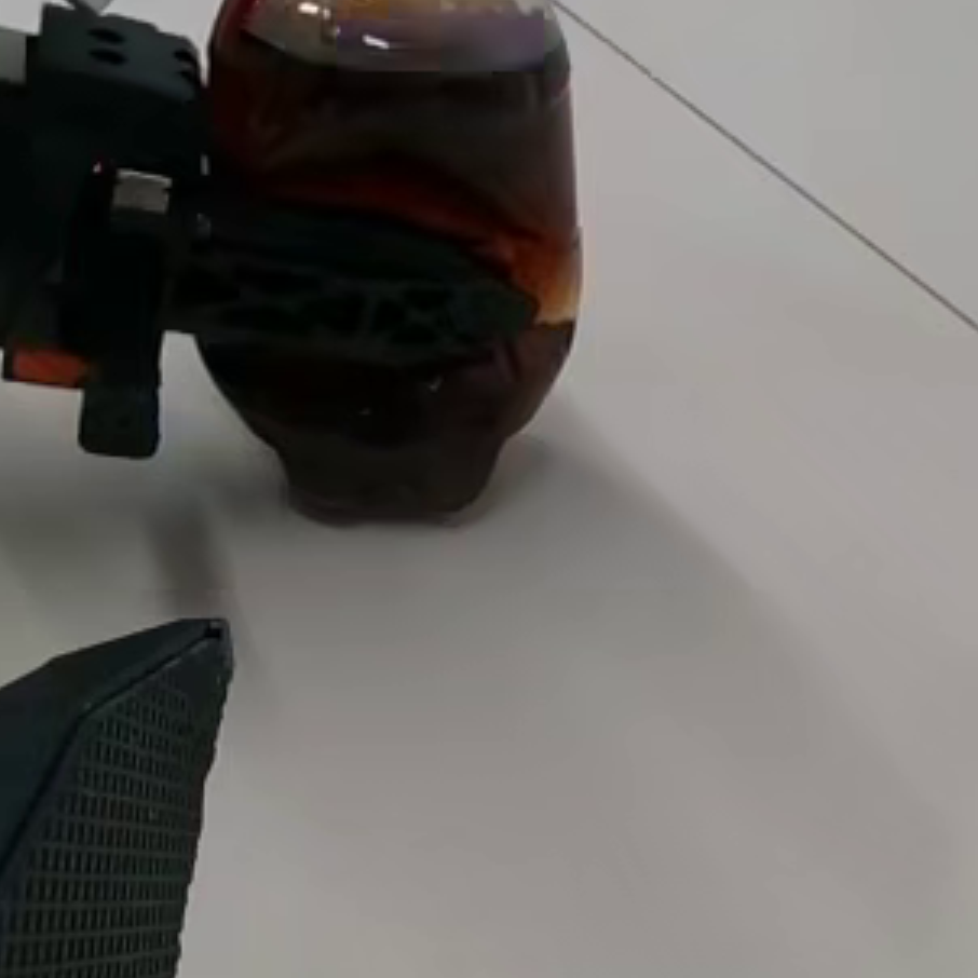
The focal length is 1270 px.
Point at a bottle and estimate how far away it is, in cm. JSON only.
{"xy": [390, 43], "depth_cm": 22.6}
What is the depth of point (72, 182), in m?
0.219
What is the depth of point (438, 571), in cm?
27.7
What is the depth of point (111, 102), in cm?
21.7
